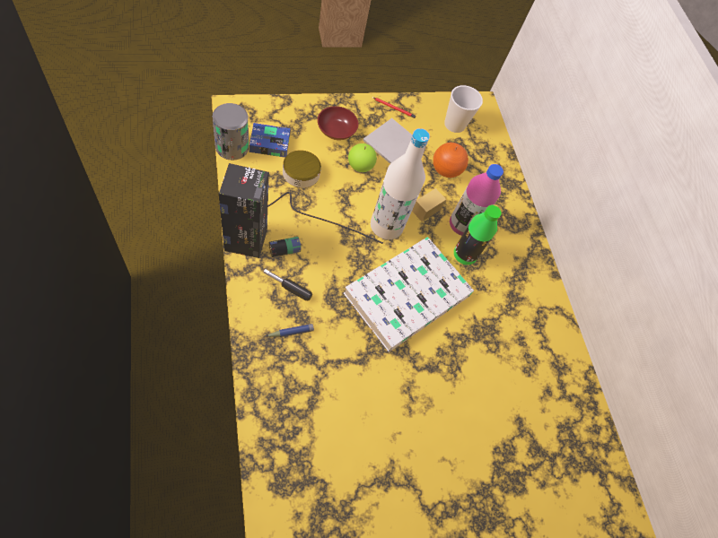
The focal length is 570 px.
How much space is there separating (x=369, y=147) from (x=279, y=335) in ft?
1.57

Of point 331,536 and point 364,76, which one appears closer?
point 331,536

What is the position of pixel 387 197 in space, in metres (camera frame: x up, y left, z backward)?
(0.142, -0.056, -1.133)

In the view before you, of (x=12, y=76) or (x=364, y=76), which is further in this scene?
(x=364, y=76)

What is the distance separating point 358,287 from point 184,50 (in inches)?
79.42

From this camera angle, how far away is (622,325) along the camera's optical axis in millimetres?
1088

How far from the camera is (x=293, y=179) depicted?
1253 millimetres

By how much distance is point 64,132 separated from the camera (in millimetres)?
1361

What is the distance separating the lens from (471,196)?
3.860ft

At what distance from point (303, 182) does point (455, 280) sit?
39.4 centimetres

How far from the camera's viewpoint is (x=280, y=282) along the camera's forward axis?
114.8cm

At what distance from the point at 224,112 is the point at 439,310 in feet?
2.01

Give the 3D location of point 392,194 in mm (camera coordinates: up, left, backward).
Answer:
(147, -66, -1112)

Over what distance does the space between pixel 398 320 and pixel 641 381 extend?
18.23 inches

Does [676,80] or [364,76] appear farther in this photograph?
[364,76]

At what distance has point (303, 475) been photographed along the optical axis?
1.00 m

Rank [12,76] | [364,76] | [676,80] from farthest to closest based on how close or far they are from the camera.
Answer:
[364,76]
[12,76]
[676,80]

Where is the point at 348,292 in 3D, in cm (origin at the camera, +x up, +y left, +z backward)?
(-4.8, 2.1, -115.4)

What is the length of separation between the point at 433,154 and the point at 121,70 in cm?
183.8

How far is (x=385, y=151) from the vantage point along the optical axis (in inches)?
53.44

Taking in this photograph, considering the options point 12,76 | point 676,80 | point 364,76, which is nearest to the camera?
point 676,80

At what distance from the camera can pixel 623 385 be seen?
3.608 feet

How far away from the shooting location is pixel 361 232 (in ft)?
4.08
